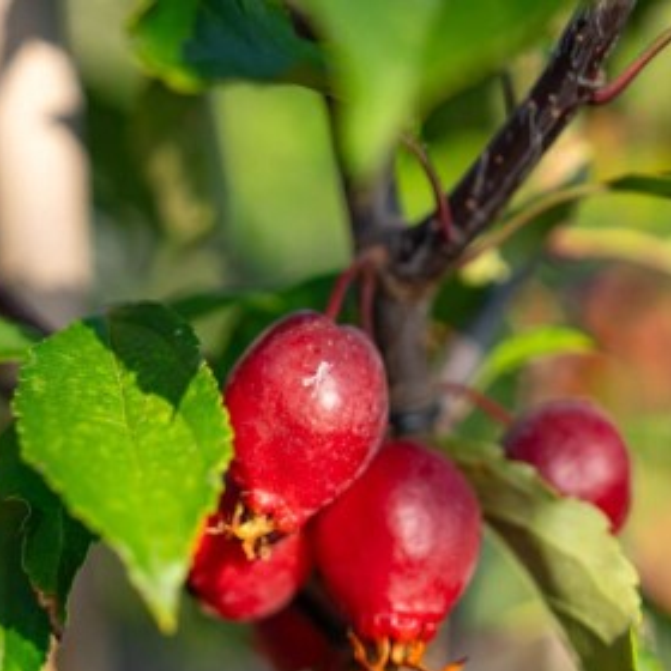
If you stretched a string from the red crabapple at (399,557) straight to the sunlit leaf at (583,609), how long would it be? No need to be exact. around 0.03 m
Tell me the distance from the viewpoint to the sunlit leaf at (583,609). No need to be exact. around 0.33 m
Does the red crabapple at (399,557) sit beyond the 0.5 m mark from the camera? no
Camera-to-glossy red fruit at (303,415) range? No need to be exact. around 0.30 m
